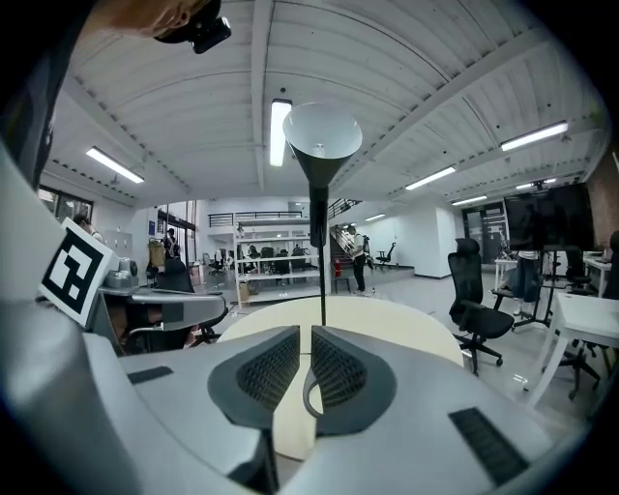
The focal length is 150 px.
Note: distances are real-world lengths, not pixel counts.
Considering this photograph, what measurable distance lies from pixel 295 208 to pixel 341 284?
5.032 meters

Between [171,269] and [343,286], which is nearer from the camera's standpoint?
[171,269]

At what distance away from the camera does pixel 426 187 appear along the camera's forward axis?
11.759 ft

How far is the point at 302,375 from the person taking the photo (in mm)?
387

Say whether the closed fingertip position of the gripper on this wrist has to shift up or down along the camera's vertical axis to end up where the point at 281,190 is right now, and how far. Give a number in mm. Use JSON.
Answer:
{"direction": "up", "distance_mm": 1741}

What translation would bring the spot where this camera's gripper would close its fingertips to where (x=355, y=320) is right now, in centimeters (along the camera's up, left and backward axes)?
(-32.4, -27.5, -64.0)

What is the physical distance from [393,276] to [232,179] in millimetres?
5856

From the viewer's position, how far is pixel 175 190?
9.450 feet

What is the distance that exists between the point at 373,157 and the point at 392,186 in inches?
84.25

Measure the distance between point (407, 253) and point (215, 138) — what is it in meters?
6.595

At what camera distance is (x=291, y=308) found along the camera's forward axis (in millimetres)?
961

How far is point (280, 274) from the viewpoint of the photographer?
11.321 feet

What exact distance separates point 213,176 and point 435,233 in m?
6.766

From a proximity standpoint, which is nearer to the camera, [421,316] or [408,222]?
[421,316]

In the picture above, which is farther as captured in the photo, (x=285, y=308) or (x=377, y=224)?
(x=377, y=224)

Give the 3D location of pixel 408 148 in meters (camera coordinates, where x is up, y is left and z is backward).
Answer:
(2.015, -1.970, -2.151)

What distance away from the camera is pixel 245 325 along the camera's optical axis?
2.353 feet

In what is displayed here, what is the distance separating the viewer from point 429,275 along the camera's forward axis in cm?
427.9

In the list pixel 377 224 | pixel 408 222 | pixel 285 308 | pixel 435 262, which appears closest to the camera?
pixel 285 308

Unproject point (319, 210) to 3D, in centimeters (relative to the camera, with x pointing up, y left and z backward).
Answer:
(9.6, -2.9, -32.7)

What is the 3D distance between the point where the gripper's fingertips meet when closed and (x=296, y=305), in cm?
98.8

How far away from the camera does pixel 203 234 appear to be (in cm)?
575.1

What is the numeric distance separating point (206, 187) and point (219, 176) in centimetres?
73.2

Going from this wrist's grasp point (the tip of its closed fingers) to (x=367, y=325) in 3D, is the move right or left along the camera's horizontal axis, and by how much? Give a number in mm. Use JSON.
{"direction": "right", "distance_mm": 315}

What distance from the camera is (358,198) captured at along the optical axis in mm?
4369

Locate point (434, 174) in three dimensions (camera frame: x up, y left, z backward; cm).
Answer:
(161.8, -265.5, -226.0)

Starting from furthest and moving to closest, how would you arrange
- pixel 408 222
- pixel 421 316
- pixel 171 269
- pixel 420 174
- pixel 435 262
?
pixel 408 222
pixel 435 262
pixel 420 174
pixel 171 269
pixel 421 316
